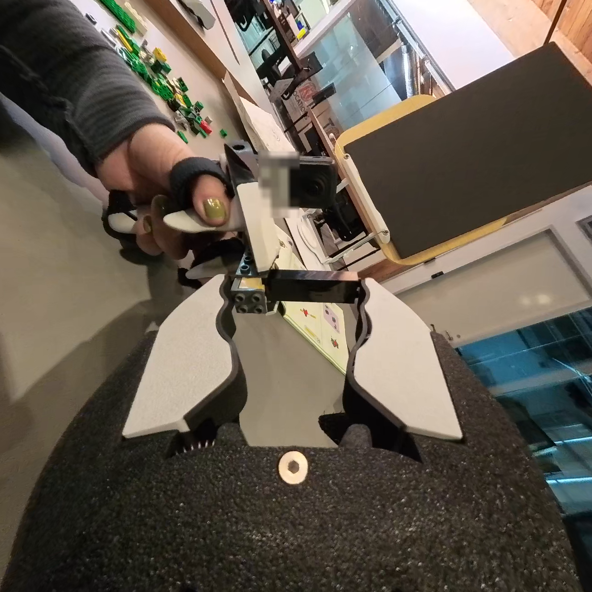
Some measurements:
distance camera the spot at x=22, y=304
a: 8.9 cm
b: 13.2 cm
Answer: b
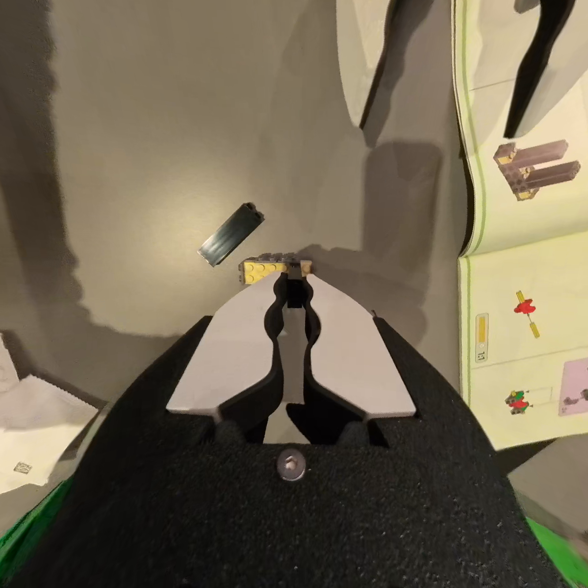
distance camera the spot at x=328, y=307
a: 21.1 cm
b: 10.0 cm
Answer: b
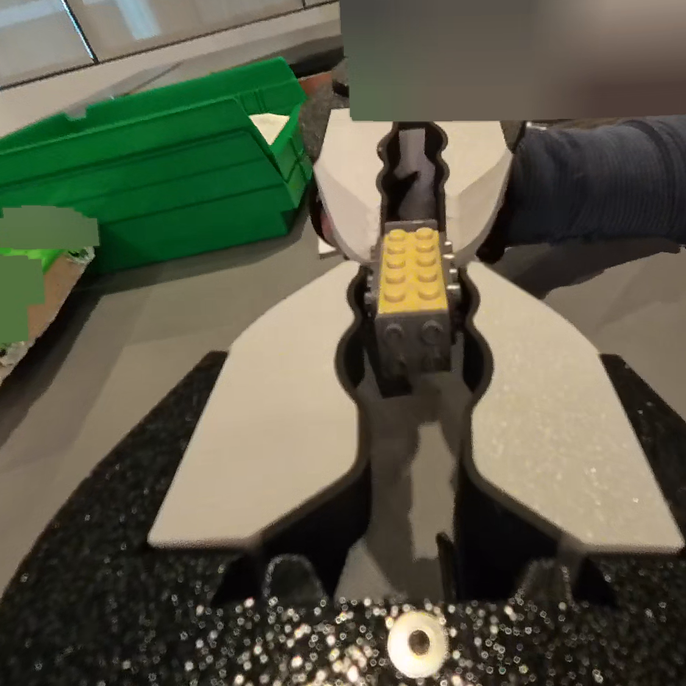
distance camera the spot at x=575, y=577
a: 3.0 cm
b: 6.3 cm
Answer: b
